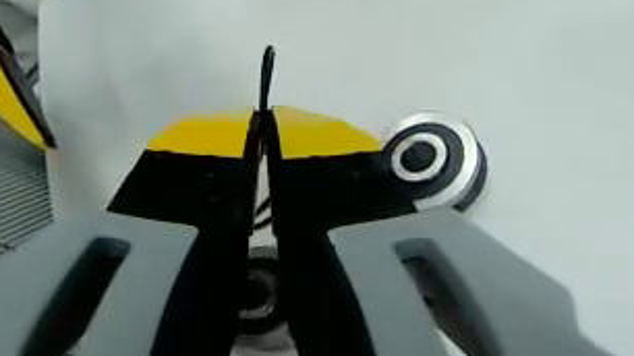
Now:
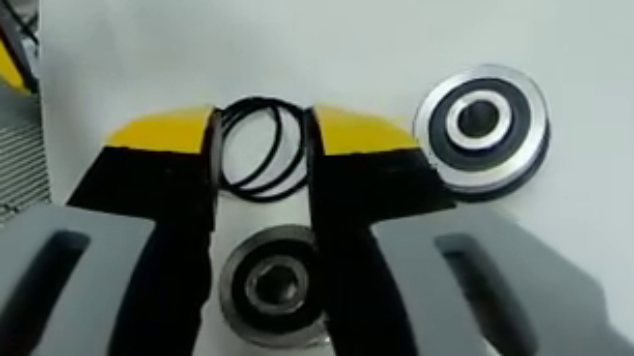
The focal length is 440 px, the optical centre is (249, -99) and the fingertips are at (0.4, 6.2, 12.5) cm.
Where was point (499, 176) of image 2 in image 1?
[437, 203]
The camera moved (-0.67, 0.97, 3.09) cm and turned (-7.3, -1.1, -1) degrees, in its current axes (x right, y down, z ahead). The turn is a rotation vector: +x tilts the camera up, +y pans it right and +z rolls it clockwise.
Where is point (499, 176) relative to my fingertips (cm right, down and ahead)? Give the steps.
Match in image 1: (437, 203)
Lens distortion: too large to triangulate
Estimated depth ≈ 8.7 cm
Right of the camera ≈ 6.8 cm
Down from the camera ≈ 7.5 cm
From the fingertips = (right, down, depth) - fingertips = (6.8, 7.5, 8.7) - (0.4, 6.2, 12.5) = (6.4, 1.3, -3.8) cm
Would the fingertips close on that exact spot? no
